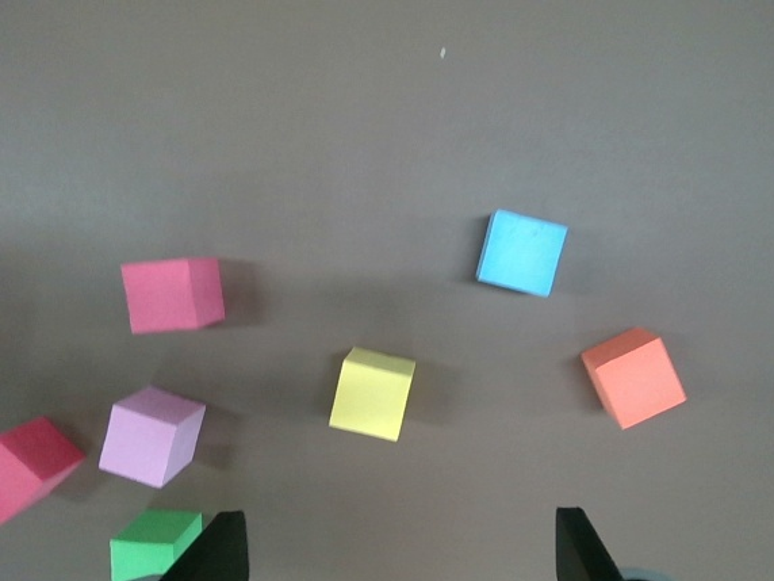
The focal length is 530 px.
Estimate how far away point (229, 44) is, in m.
0.468
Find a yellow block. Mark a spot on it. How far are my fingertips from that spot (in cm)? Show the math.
Where the fingertips would meet: at (401, 518), depth ≈ 16.4 cm
Yellow block: at (372, 394), depth ≈ 45.7 cm
Forward = object depth - fingertip depth = 45.7 - 16.4 = 29.3 cm
Right of the fingertips ≈ -4.5 cm
Down from the fingertips ≈ -0.1 cm
Distance = √(forward² + right² + down²) = √(29.3² + (-4.5)² + (-0.1)²) = 29.6 cm
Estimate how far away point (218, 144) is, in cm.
48.2
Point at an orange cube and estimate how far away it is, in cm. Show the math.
Location: (633, 377)
Opposite edges: (615, 335), (651, 416)
Span in the image = √((651 - 615)² + (416 - 335)²) = 89 px
Physical span ≈ 8.1 cm
Distance = focal length × physical span / span in the image = 530 × 8.1 / 89 = 48.2 cm
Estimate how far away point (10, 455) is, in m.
0.469
